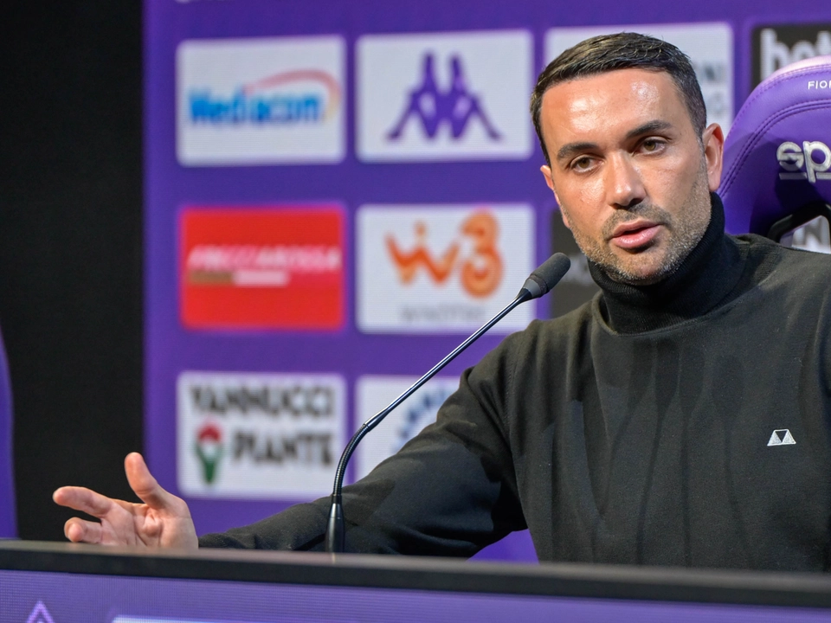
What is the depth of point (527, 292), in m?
5.81
